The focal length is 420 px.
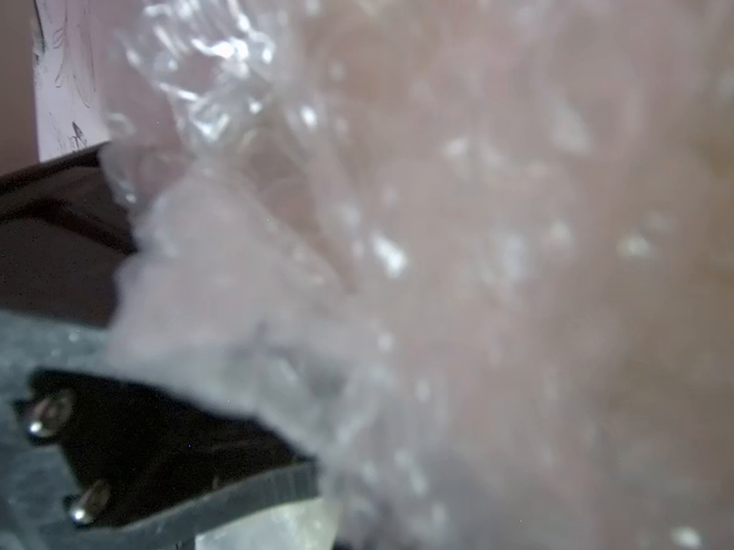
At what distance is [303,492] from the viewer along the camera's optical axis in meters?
0.083

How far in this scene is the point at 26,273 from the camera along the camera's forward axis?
0.065m

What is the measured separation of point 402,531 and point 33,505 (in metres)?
0.066

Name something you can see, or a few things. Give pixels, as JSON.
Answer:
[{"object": "bubble wrap", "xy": [438, 202]}]

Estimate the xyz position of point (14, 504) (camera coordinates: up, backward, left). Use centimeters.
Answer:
(-3.8, -8.0, 6.3)

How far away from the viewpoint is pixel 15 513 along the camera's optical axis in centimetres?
8.2

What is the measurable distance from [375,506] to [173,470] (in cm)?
4.2

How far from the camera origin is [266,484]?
0.082 meters

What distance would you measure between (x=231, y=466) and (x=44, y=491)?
0.103ft

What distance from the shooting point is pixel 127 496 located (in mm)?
87

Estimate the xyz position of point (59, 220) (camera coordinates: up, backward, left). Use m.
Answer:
(0.009, -0.077, 0.055)

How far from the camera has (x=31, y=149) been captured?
0.306ft

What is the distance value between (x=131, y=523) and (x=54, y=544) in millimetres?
15

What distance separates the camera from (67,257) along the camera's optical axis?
69 millimetres

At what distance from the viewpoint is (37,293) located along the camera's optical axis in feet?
0.209
